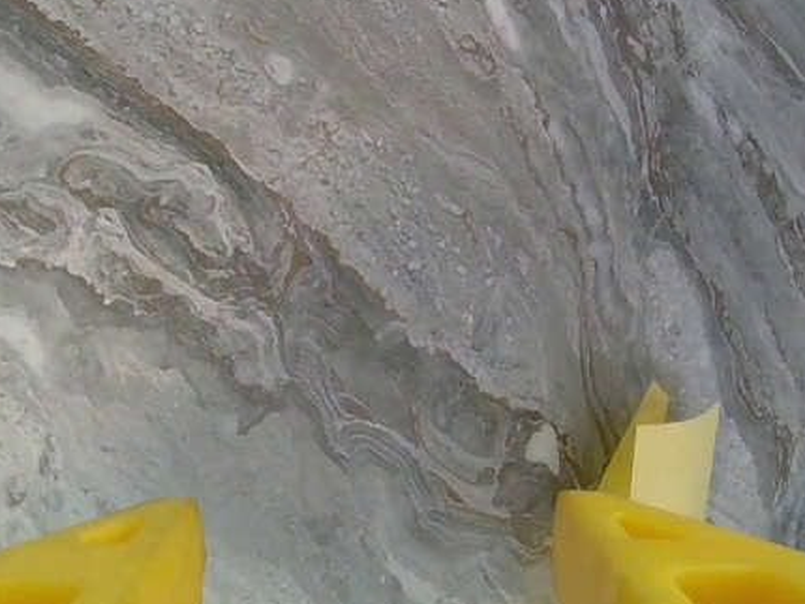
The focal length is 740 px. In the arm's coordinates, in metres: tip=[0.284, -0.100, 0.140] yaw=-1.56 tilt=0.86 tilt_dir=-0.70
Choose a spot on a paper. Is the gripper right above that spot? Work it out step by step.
Paper: at (665, 466)
Spot straight below the gripper: (81, 454)
Offset right in the picture ≈ 0.222 m
Offset up in the picture ≈ -0.015 m
Picture right, in the arm's axes = (cos(yaw), sin(yaw)) = (cos(-1.56), sin(-1.56)) = (0.011, -1.000)
Picture up, in the arm's axes = (-sin(yaw), cos(yaw)) = (1.000, 0.011)
Move = offset right × picture right + offset up × picture up = 0.222 × (0.011, -1.000) + (-0.015) × (1.000, 0.011) = (-0.013, -0.222) m
Goal = tip + move = (0.284, -0.100) + (-0.013, -0.222) = (0.271, -0.322) m
Length of the move = √((-0.013)² + (-0.222)²) = 0.222 m
Lined up (within 0.02 m)? 0.222 ≥ 0.02, so no
